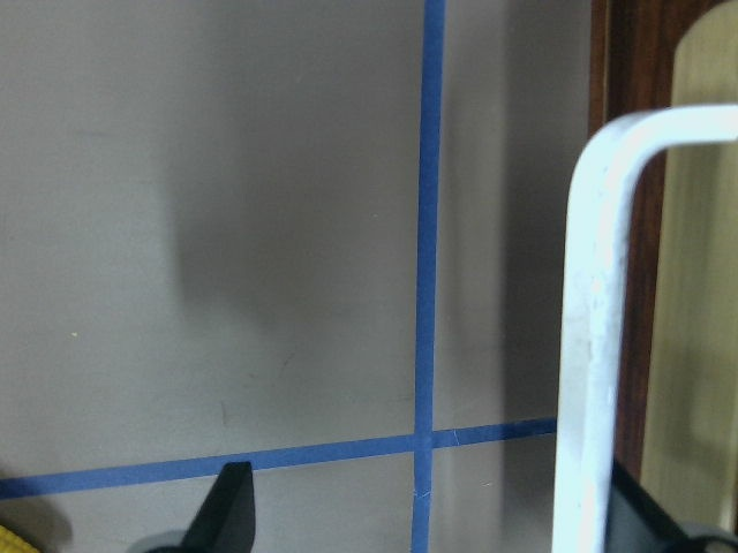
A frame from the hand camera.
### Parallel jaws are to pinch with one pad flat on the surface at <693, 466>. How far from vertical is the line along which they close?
About 81°

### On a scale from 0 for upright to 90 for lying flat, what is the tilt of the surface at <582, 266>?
About 9°

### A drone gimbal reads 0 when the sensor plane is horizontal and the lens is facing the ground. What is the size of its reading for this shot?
About 18°

